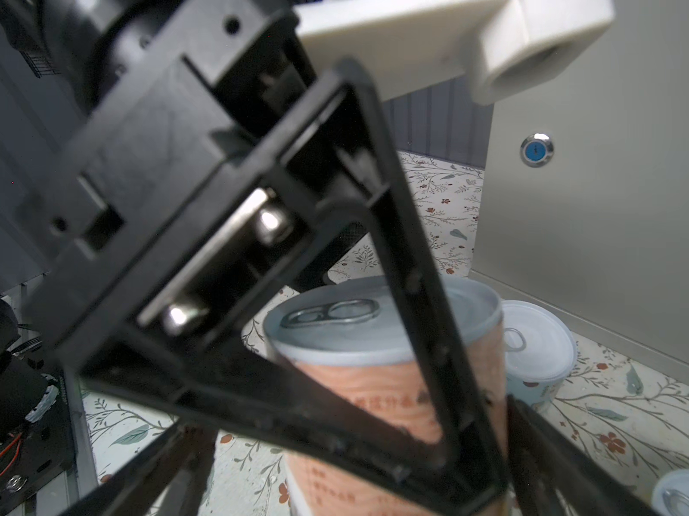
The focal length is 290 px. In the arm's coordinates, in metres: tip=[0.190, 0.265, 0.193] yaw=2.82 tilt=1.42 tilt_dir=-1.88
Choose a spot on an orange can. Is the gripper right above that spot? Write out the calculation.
Orange can: at (378, 370)
Where the gripper would land: (358, 416)
Error right in the picture ≈ 0.009 m
Error up in the picture ≈ -0.012 m (as if seen from straight overhead; perspective puts the point's pixel above the landing spot)
Picture right, in the arm's axes = (cos(yaw), sin(yaw)) = (cos(2.82), sin(2.82)) = (-0.949, 0.316)
Picture up, in the arm's axes = (-sin(yaw), cos(yaw)) = (-0.316, -0.949)
Move = error right · picture right + error up · picture up = 0.009 · (-0.949, 0.316) + (-0.012) · (-0.316, -0.949) = (-0.005, 0.014) m
New position = tip + move = (0.190, 0.265) + (-0.005, 0.014) = (0.185, 0.279) m
Distance to move = √((-0.005)² + 0.014²) = 0.015 m
Lined up (within 0.02 m)? 0.015 < 0.02, so yes
